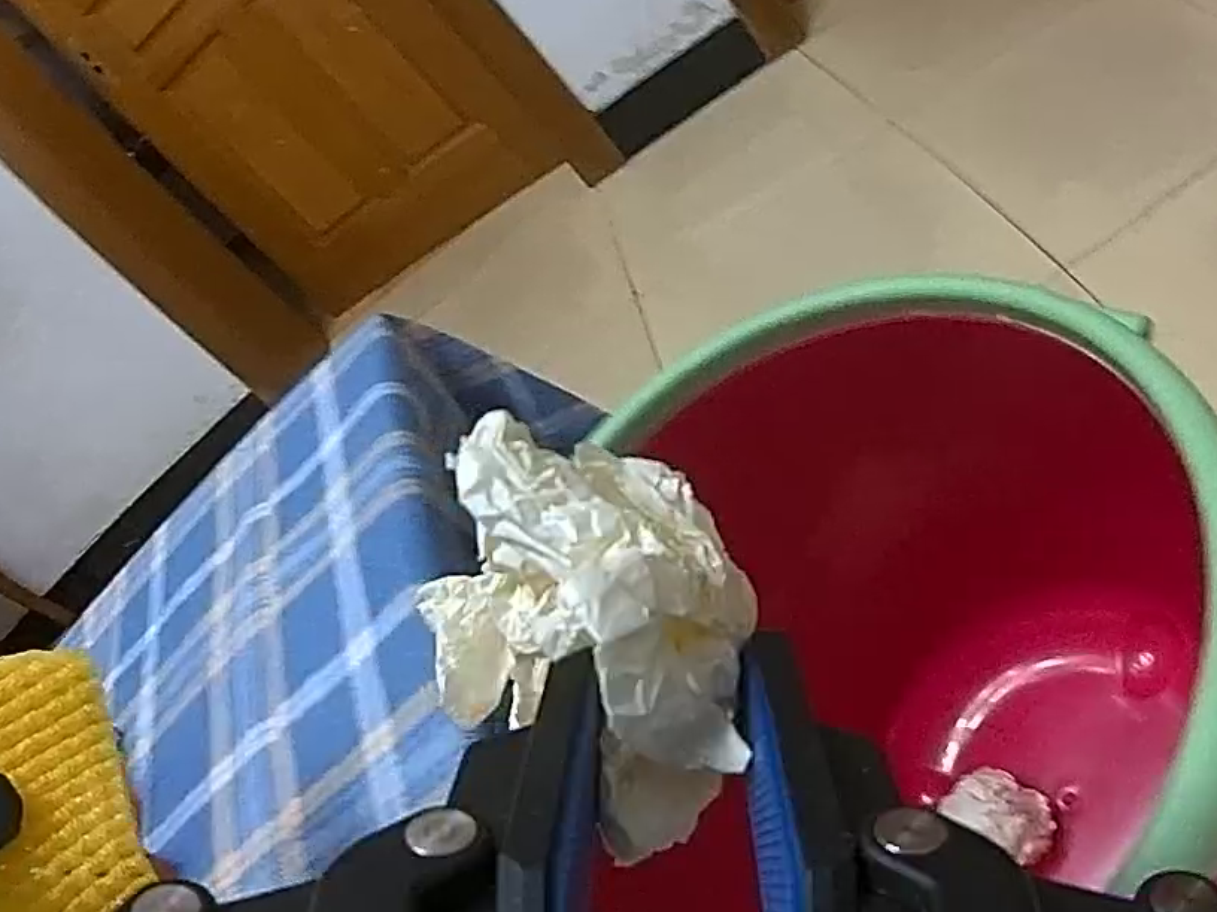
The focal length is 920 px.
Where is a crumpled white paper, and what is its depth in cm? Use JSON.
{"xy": [601, 568], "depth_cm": 10.5}
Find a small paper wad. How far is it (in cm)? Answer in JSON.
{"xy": [997, 806], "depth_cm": 35.6}
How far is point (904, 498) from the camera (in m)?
0.36
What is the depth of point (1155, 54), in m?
1.10
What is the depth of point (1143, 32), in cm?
114.8
